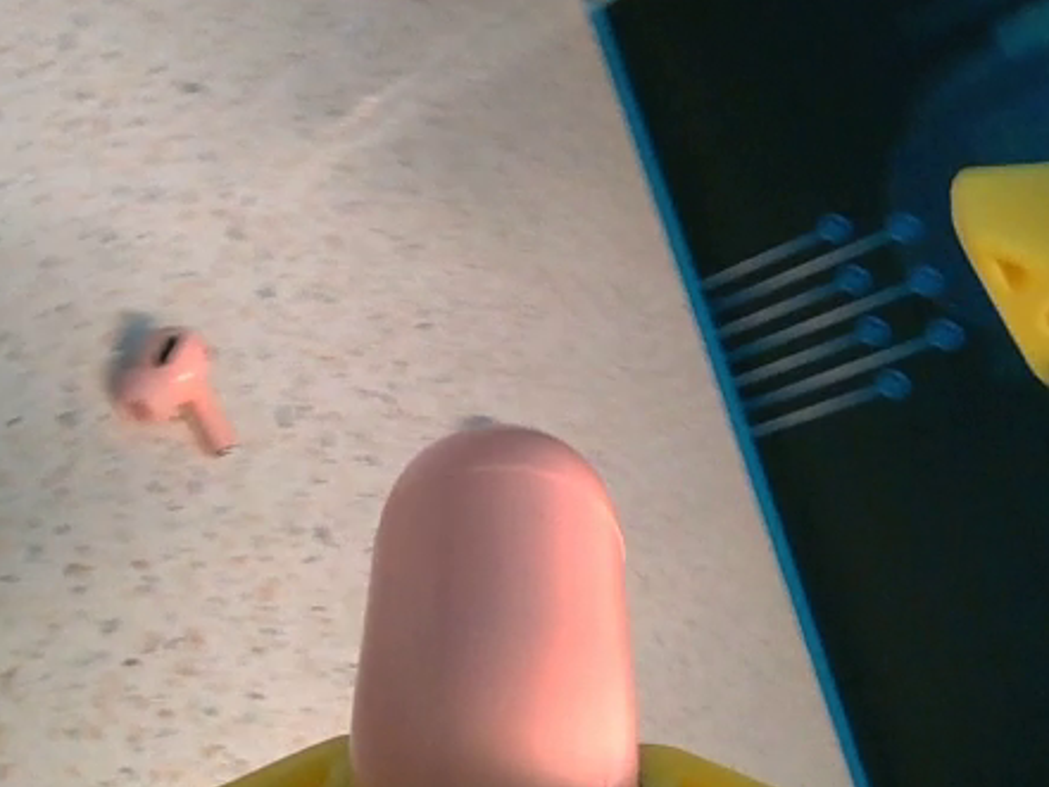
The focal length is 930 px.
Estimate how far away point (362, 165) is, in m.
0.32
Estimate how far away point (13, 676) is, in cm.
16.1
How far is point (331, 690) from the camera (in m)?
0.22
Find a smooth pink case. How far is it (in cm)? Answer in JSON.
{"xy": [493, 697], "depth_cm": 6.2}
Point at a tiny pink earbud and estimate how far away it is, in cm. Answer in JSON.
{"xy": [167, 376], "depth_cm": 19.8}
